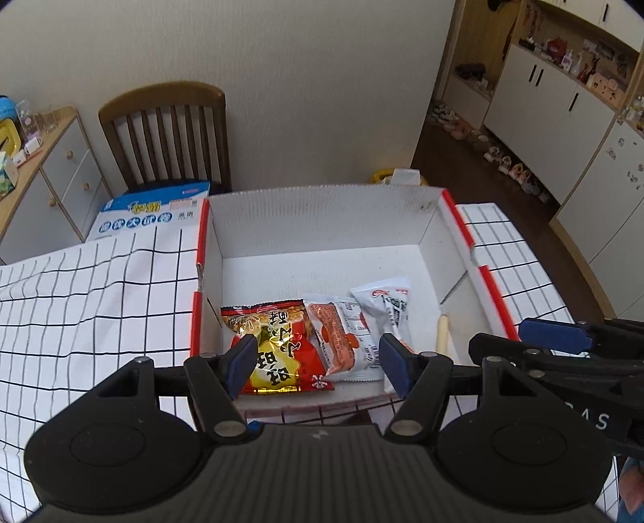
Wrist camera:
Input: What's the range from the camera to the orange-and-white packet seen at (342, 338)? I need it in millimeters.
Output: 279
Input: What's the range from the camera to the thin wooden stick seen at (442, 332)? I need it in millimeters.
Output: 332
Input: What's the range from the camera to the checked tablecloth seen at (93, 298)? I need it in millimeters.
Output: 321
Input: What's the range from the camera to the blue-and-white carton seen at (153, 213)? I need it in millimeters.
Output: 810
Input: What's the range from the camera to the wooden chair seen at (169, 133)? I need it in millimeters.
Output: 839
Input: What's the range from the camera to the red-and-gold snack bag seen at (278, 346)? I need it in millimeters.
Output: 277
